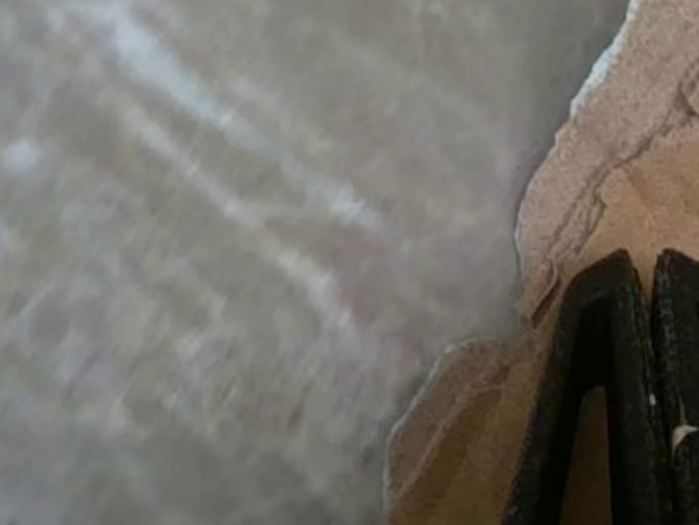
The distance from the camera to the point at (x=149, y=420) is 11.0cm.
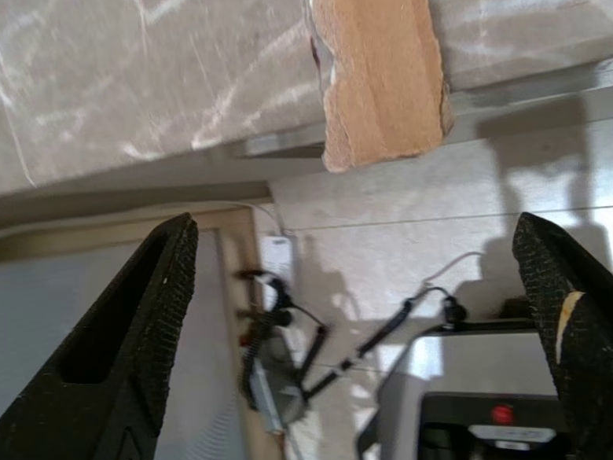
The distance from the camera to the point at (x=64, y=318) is 91.5cm.
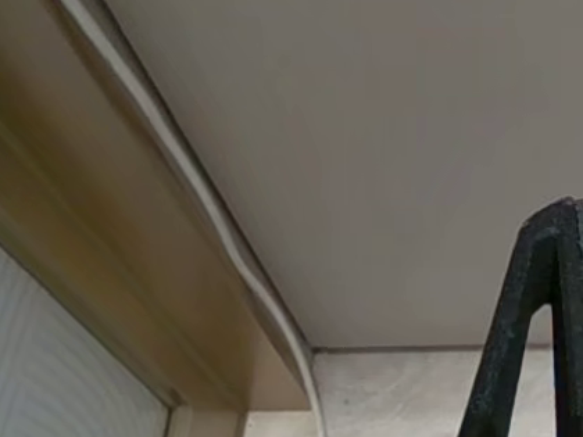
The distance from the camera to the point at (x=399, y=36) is 54.7cm.
